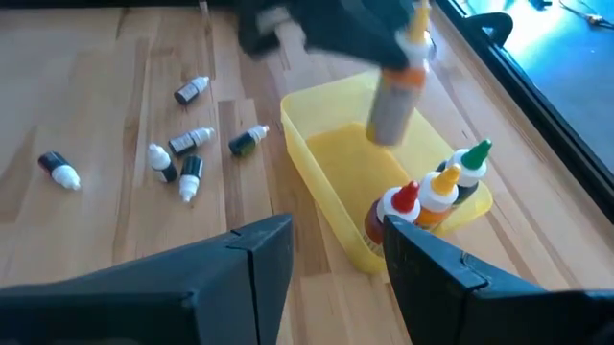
The hand is nearer to either the orange bottle at column 437, row 195 or the small red bottle at column 399, row 204, and that one is the small red bottle.
